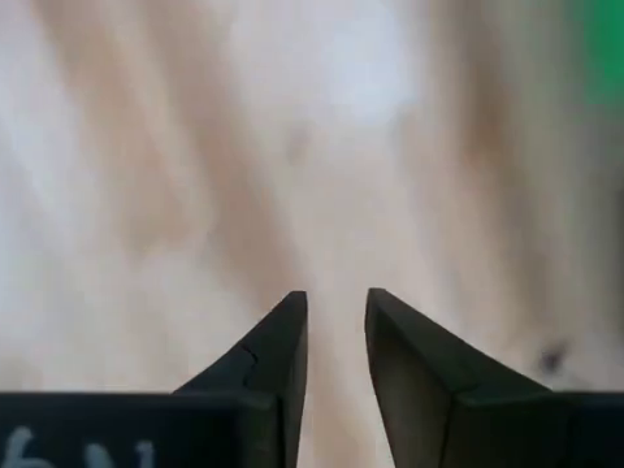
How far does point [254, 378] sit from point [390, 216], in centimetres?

18.9cm

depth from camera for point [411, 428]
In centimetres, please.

7.8cm

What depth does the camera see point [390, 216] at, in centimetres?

24.0cm

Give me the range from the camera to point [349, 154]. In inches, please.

9.2in

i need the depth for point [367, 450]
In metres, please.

0.266m

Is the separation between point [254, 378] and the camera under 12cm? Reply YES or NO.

YES

